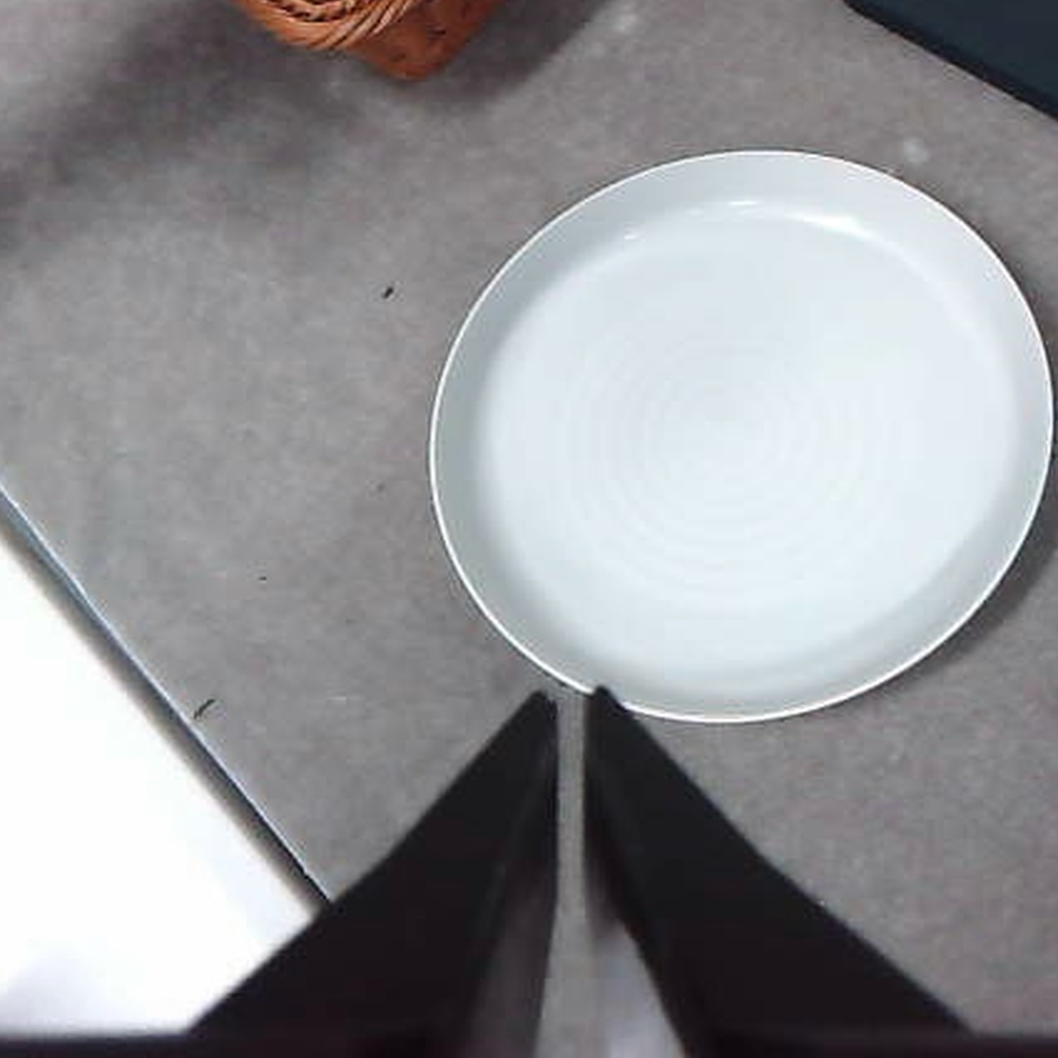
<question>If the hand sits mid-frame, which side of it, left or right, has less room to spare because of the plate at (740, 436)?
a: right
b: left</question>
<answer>a</answer>
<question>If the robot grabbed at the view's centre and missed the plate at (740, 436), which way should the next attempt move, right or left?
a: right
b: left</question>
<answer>a</answer>
